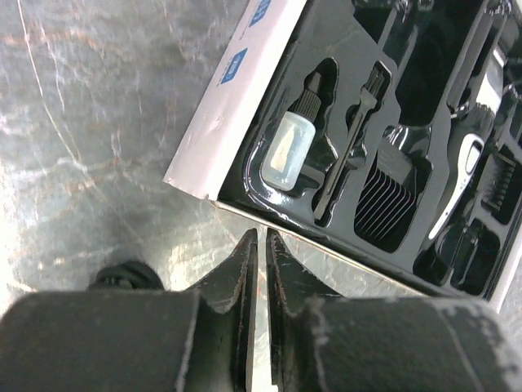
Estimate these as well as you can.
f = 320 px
Question: How far should you strafe to line up with the box at 419,210? Answer in metres. Round it.
Answer: 0.10 to the right

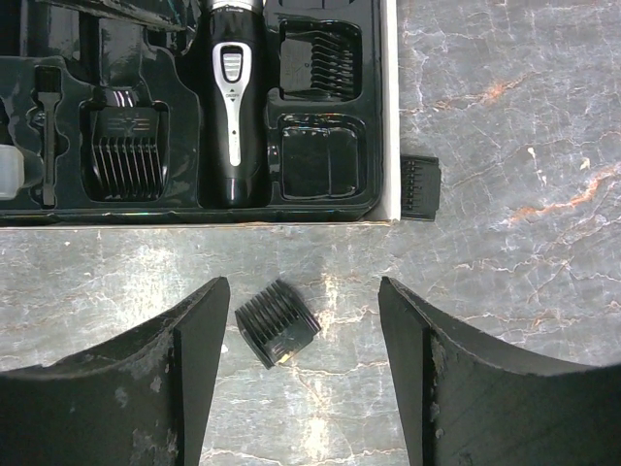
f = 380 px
Question: How far should you strafe to line up with the small brush at 46,75? Answer in metres. Round it.
Answer: 0.15 to the left

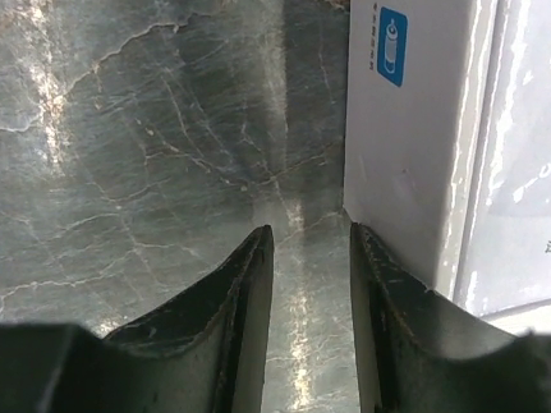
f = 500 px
Question: How far should you strafe to line up with the white box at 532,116? Answer in metres. Round it.
Answer: 0.05 to the right

